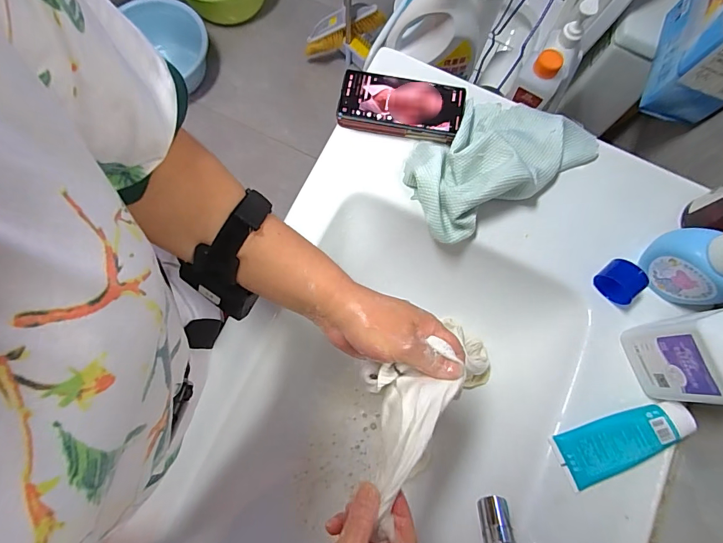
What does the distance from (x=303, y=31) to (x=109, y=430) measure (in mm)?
1605

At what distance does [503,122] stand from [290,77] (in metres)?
1.175

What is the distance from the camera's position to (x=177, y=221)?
301mm

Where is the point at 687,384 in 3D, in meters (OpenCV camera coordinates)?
(0.319, 0.110, 0.389)

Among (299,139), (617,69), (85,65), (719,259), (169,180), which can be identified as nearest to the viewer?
(85,65)

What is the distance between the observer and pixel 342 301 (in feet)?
1.063

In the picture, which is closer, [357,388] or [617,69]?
[357,388]

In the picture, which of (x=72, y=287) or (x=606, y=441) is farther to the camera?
(x=606, y=441)

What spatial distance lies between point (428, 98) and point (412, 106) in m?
0.022

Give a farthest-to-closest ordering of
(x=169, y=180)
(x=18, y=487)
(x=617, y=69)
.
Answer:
(x=617, y=69) > (x=169, y=180) > (x=18, y=487)

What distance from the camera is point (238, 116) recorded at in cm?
145.2

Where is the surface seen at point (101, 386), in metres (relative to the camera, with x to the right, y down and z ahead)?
(-0.113, 0.050, 0.173)

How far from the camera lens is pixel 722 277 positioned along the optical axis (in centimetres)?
40.6

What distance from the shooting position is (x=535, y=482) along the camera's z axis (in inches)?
19.16

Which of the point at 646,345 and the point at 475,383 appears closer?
the point at 646,345

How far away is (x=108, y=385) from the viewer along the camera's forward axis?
175mm

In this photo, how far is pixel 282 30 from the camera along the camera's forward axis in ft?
4.874

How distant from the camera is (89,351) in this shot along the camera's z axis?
0.541 feet

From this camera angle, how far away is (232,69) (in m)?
1.453

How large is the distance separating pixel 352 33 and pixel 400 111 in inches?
42.29

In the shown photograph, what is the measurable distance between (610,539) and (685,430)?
0.139m

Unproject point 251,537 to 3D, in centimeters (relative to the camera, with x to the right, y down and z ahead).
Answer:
(-13.7, 33.1, 49.6)

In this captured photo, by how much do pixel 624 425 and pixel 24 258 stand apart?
0.529 m
